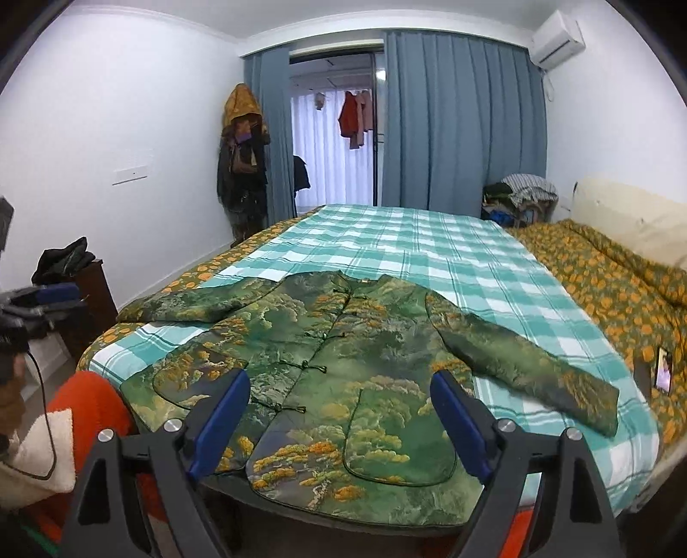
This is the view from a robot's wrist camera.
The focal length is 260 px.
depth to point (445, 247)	109 cm
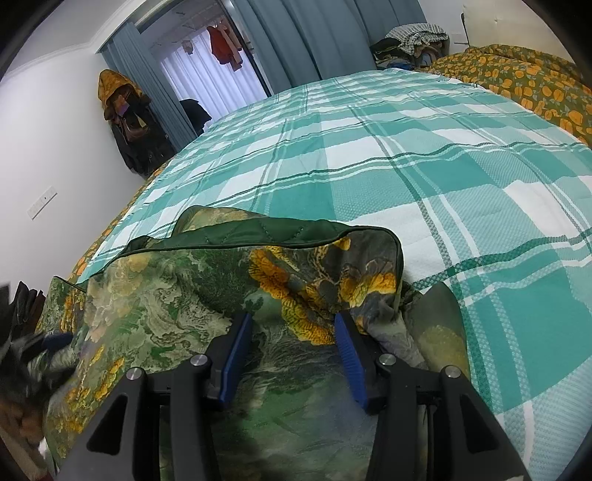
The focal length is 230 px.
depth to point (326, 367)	10 cm
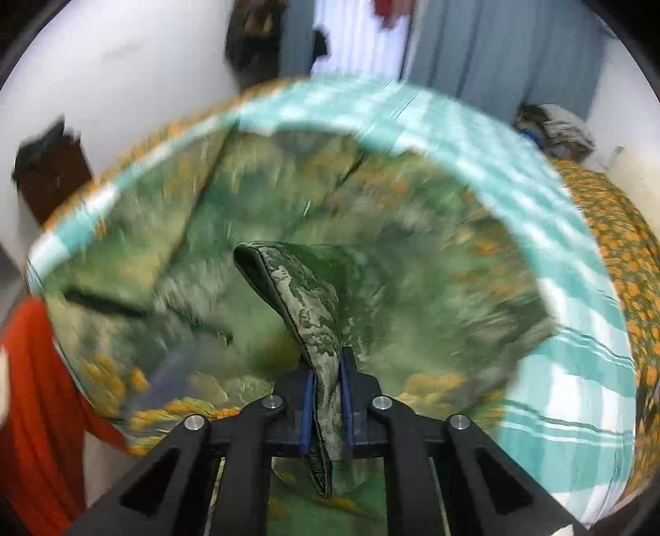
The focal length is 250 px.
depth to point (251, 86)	190 cm
